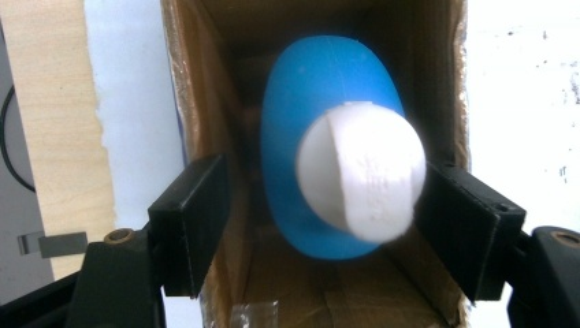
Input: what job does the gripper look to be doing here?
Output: Picking or placing an item in a box
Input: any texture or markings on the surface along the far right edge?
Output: Yes, the white surface there has small dark specks and scuffs.
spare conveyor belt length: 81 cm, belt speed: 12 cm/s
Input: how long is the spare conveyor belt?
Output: 81 cm
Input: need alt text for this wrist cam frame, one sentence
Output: A robot gripper reaches over an open container with an item inside, seen from above.
Input: Need depth of the spot at (255, 77) from the camera.
Output: Approximately 0.254 meters.
Input: Are the camera and the spot at (84, 85) less than 0.2 meters apart?
Output: No.
Input: Which is the far one, the white cap at (360, 175) or the spot at (416, 284)?
Output: The spot at (416, 284).
